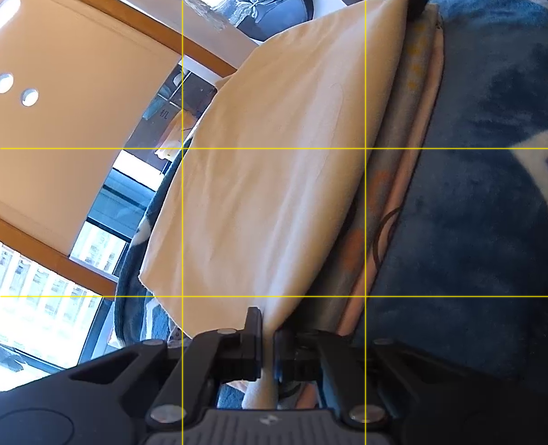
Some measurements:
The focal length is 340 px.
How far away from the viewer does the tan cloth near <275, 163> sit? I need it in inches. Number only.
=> 7.3
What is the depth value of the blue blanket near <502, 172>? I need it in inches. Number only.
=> 4.8
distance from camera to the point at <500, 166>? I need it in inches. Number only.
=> 4.9
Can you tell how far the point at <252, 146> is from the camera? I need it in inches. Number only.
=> 8.3
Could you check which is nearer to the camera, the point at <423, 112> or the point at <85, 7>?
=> point at <423, 112>
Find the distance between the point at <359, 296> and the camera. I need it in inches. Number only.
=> 5.7
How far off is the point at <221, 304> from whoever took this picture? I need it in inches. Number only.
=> 7.0
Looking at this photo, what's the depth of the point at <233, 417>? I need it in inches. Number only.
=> 2.3
